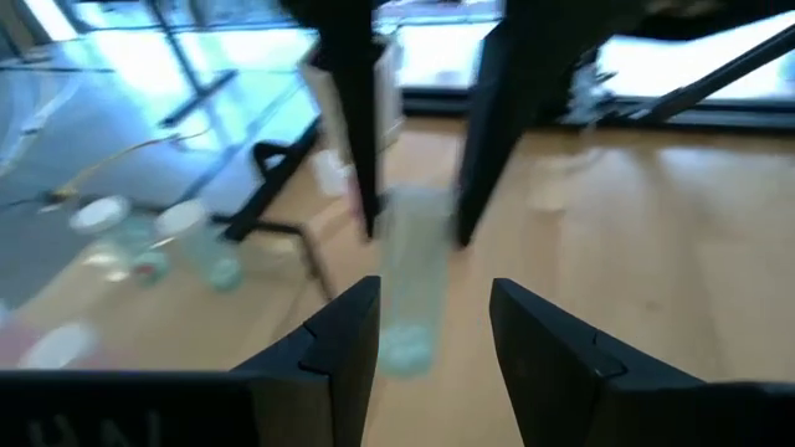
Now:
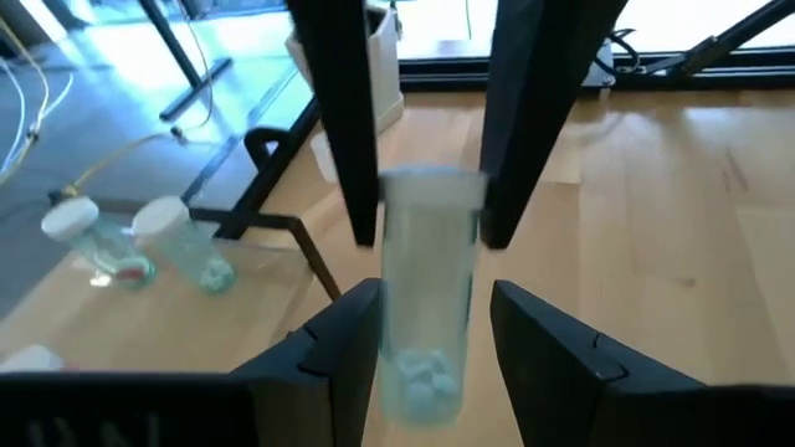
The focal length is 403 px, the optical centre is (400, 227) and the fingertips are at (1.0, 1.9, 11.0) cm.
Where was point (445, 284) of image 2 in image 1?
[433, 278]
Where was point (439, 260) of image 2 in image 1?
[430, 259]
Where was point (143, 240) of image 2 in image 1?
[163, 239]
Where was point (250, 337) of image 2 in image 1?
[253, 331]
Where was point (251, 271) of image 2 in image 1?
[257, 272]
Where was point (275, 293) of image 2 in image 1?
[278, 293]
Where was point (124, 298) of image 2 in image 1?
[138, 292]
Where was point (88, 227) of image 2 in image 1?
[113, 225]
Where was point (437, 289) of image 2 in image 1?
[427, 281]
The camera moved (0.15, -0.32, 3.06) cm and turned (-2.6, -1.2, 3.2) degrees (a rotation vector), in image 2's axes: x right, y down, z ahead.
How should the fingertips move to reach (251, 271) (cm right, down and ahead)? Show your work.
Same point in image 1: (257, 272)
Lens distortion: small
With the camera's turn undone = (257, 272) rotated by (2.6, 1.2, -3.2) degrees = (269, 261)
Disparity in x = 269 - 251 = 18 px
Pixels from centre = 269 - 400 = -131 px
Depth = (focal length * move right - pixels from centre * move ahead) / disparity = (403 * 0.15 - (-131) * 3.06) / 18 = (60.45 - (-400.86)) / 18 = 461.31 / 18 = 25.6 cm
Right of the camera = (x - centre x) * depth / focal length = (251 - 400) * 25.6 / 403 = -9.5 cm
Down from the camera = (y - centre y) * depth / focal length = (271 - 227) * 25.6 / 403 = 2.8 cm
From the fingertips = (right, down, depth) - fingertips = (-9.5, 2.8, 25.6) - (1.0, 1.9, 11.0) = (-10.5, 0.9, 14.6) cm
Is that point where the fingertips would close? no
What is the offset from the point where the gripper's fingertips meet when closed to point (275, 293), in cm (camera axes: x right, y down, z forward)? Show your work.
Same point in image 1: (278, 293)
Lens distortion: small
With the camera's turn undone = (278, 293) rotated by (2.6, 1.2, -3.2) degrees = (291, 280)
Disparity in x = 291 - 275 = 16 px
Pixels from centre = 291 - 400 = -109 px
Depth = (focal length * move right - pixels from centre * move ahead) / disparity = (403 * 0.15 - (-109) * 3.06) / 16 = (60.45 - (-333.54)) / 16 = 393.99 / 16 = 24.6 cm
Right of the camera = (x - centre x) * depth / focal length = (275 - 400) * 24.6 / 403 = -7.6 cm
Down from the camera = (y - centre y) * depth / focal length = (293 - 227) * 24.6 / 403 = 4.0 cm
From the fingertips = (right, down, depth) - fingertips = (-7.6, 4.0, 24.6) - (1.0, 1.9, 11.0) = (-8.6, 2.1, 13.6) cm
Is that point where the fingertips would close? no
